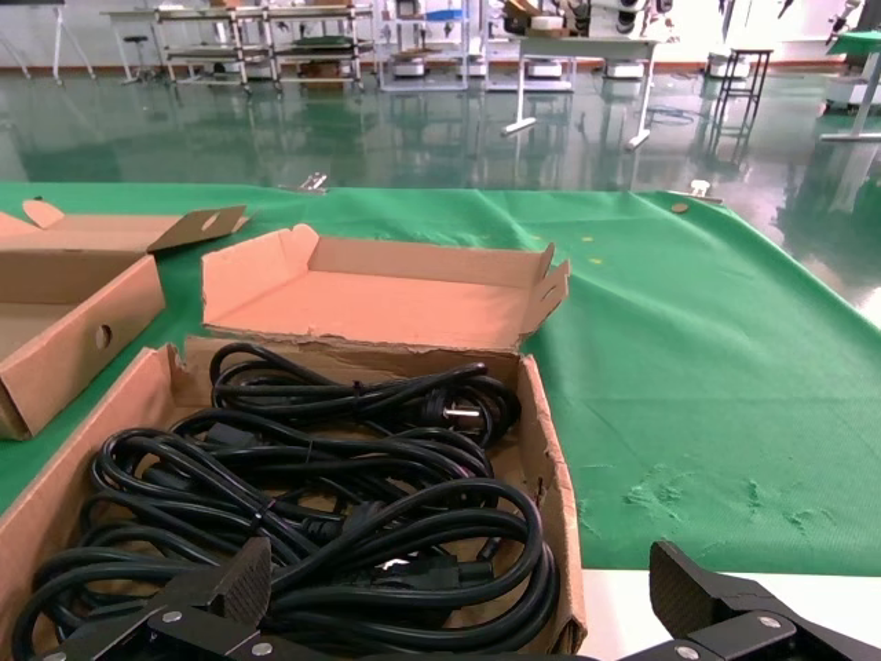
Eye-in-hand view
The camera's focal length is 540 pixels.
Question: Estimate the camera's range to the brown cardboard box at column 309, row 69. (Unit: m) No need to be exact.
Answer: approx. 4.45 m

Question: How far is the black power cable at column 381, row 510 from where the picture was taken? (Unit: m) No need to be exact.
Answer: approx. 0.24 m

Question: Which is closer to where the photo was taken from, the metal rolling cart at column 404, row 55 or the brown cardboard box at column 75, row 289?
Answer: the brown cardboard box

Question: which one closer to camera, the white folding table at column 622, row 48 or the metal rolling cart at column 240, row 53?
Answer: the white folding table

